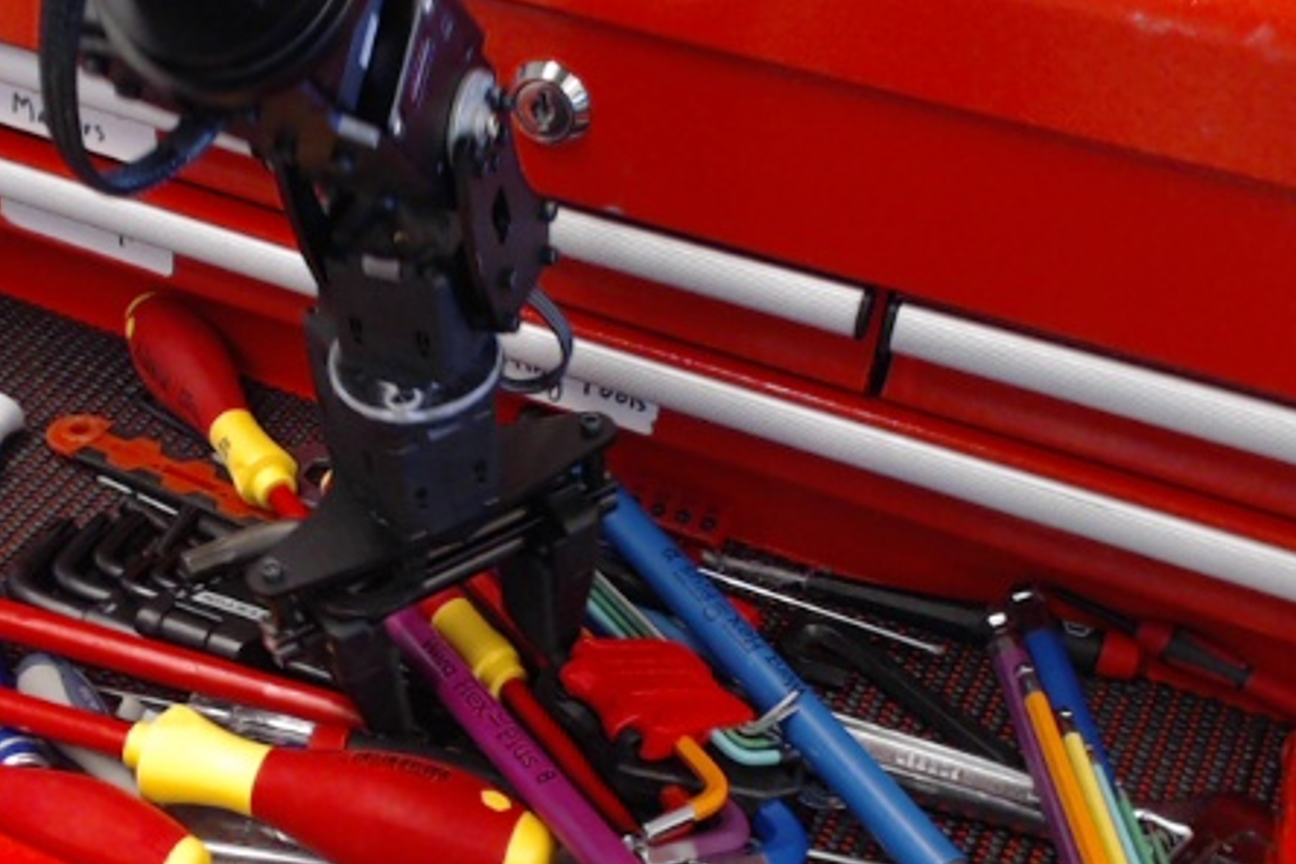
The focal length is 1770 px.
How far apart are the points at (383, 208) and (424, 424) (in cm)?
4.7
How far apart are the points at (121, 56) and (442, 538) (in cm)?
16.0
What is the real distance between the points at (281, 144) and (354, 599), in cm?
13.7
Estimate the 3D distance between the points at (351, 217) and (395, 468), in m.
0.06
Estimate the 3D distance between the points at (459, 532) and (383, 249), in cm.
8.0
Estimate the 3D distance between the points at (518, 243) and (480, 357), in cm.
2.9
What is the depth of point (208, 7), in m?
0.26
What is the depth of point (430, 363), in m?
0.39
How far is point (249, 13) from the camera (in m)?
0.26
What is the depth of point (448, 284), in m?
0.37
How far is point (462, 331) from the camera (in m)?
0.38
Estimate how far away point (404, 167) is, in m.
0.32
